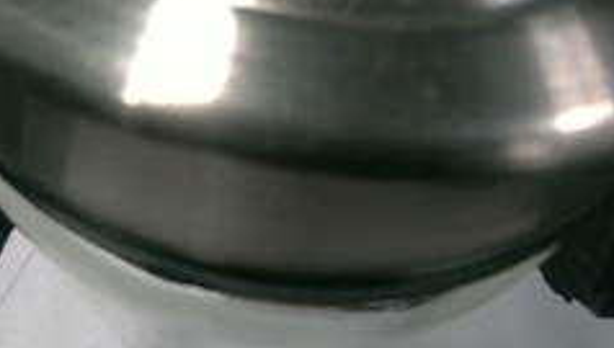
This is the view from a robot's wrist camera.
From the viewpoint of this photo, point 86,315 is 178mm away.
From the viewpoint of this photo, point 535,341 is 206mm away.
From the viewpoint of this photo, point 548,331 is 209mm away.
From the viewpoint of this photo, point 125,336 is 178mm away.
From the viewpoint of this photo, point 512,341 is 204mm away.
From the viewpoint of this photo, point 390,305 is 78mm away.
